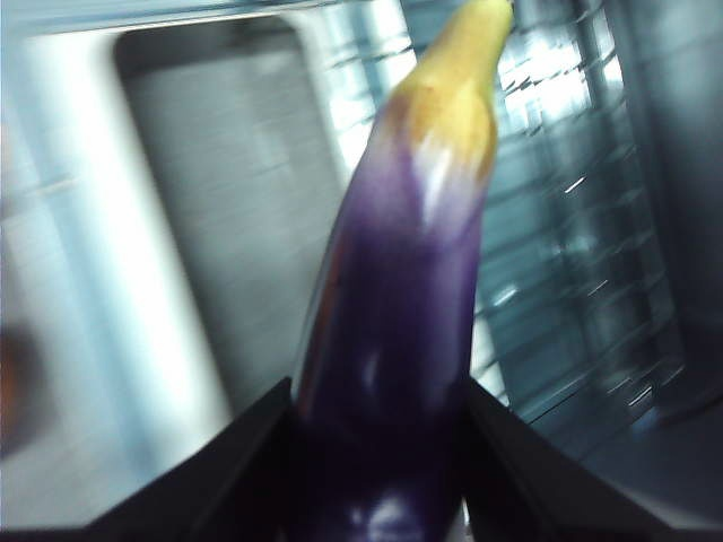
Compute the depth difference, the point at (63,361) minus the point at (330,525). I need it in millimetres.
Around 128 mm, I think.

Compute the depth difference, the point at (51,408) minus the point at (310,489). I need it in millimetres.
Around 122 mm, I think.

Compute the depth difference, the point at (58,294) minus the point at (517,454). I need it in millimetres.
Around 129 mm, I think.

Compute the depth difference, the point at (617,57) minus the eggplant near (394,329). I need it in millimetres.
Around 239 mm, I think.

What's the straight distance from the point at (517,454) over to the eggplant near (394,329) (millimetres)?
28 mm or so.

Work out how far the point at (330,525) is from the point at (617,57). I need it in millimetres.
They're about 340 mm apart.

Judging from the image, how far is the point at (51,408) from the point at (58,294) (millimetres)?
I get 46 mm.

